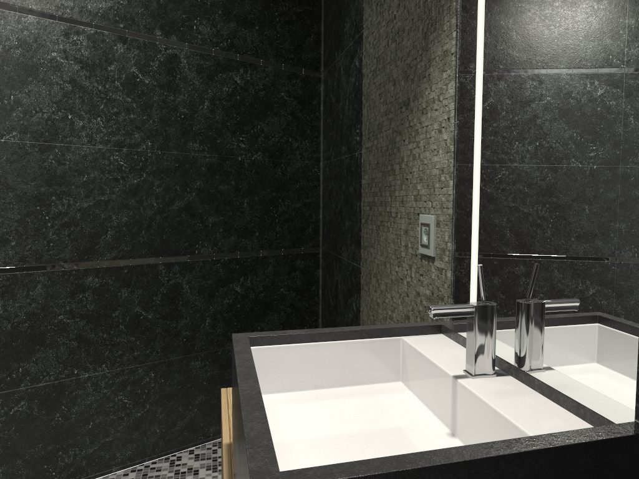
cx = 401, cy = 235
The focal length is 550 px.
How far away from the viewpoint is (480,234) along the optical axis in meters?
1.33

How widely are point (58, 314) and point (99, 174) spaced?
0.68 m

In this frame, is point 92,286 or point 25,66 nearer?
point 25,66

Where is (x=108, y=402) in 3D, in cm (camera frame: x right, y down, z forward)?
(-145, 83, 271)

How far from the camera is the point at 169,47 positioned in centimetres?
281

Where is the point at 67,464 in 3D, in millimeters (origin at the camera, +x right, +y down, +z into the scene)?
(-1590, 1091, 2591)

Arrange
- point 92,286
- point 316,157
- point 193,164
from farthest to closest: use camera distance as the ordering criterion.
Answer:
point 316,157 → point 193,164 → point 92,286

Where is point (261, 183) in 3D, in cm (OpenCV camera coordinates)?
(-83, -31, 324)

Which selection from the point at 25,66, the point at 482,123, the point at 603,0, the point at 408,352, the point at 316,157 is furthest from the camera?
the point at 316,157

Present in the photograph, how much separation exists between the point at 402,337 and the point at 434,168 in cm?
55

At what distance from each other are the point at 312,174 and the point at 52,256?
1.52 meters

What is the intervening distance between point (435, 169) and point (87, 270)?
1874 millimetres

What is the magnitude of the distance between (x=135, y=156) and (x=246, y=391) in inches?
84.0

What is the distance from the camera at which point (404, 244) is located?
199cm

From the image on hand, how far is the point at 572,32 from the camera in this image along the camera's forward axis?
984 millimetres

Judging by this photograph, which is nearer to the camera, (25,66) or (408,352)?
(408,352)

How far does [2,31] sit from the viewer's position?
2316 mm

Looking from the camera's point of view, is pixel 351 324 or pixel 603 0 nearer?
pixel 603 0

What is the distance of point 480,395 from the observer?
3.51ft

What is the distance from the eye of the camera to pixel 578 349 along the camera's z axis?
3.19 ft

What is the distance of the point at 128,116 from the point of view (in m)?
2.69

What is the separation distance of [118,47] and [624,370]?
2719 millimetres

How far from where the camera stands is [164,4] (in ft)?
9.13
